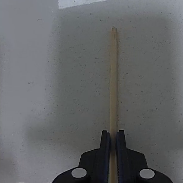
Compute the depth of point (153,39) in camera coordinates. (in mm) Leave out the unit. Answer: 136
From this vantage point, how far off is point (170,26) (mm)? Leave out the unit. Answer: 135
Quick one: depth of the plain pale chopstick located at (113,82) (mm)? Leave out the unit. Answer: 135
